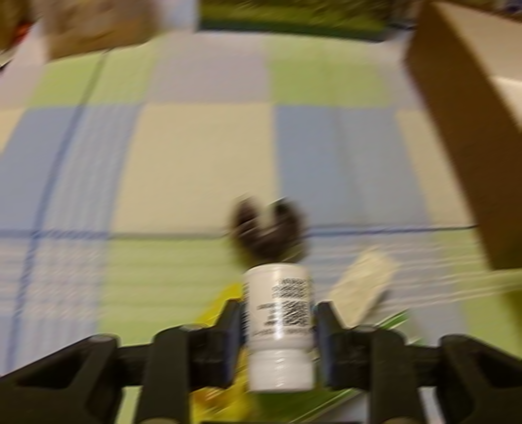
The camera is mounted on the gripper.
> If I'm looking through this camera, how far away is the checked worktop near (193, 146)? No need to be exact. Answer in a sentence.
The camera's distance to the checked worktop near (193, 146) comes out to 0.41 meters.
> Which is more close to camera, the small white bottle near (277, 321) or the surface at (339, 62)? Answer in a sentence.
Of the two, the small white bottle near (277, 321) and the surface at (339, 62), the one nearest the camera is the small white bottle near (277, 321).
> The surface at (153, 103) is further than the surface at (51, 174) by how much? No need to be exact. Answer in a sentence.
Relative to the camera, the surface at (153, 103) is deeper than the surface at (51, 174) by 0.07 meters.
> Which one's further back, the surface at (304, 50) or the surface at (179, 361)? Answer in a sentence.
Between the surface at (304, 50) and the surface at (179, 361), the one lying at greater depth is the surface at (304, 50).
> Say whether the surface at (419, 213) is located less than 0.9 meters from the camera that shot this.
Yes
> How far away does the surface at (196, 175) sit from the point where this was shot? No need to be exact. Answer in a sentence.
By my estimate, the surface at (196, 175) is 0.38 meters from the camera.
